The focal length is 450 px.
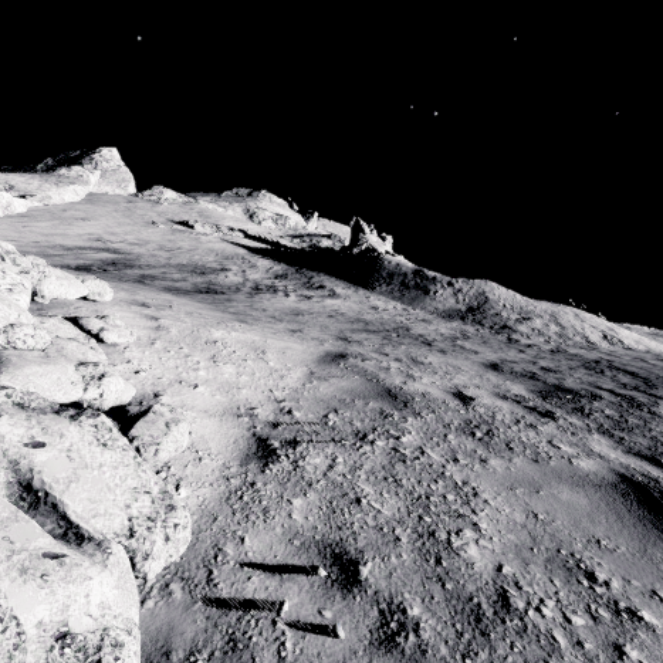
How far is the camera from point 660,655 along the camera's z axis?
234 centimetres

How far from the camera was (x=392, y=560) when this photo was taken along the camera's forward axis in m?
2.68

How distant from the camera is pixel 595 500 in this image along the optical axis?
375 cm

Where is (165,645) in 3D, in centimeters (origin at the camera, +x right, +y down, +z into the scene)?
(-68, 126, 194)

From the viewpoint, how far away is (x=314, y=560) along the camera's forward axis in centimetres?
257

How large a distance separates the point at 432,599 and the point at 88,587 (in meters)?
1.62

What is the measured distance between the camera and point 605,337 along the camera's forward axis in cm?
2523

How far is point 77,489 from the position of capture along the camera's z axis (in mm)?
2045

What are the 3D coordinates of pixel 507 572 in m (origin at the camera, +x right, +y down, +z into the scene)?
(0.98, 1.33, 2.74)

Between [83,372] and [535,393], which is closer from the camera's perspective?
[83,372]

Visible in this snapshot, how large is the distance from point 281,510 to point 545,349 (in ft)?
49.3

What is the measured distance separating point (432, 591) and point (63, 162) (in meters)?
58.3

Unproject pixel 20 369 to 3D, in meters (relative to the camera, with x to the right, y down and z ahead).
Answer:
(-1.92, 0.23, 2.75)

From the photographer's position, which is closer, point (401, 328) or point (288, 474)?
point (288, 474)

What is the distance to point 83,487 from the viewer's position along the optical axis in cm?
206

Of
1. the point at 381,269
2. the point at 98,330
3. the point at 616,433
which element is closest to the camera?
the point at 98,330

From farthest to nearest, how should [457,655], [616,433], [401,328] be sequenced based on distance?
[401,328]
[616,433]
[457,655]

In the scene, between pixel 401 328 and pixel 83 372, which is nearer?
pixel 83 372

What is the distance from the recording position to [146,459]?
2.73m

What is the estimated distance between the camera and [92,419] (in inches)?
93.4

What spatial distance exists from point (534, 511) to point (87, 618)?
2.92 m

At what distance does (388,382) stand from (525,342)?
536 inches

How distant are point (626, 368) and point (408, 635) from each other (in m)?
13.5
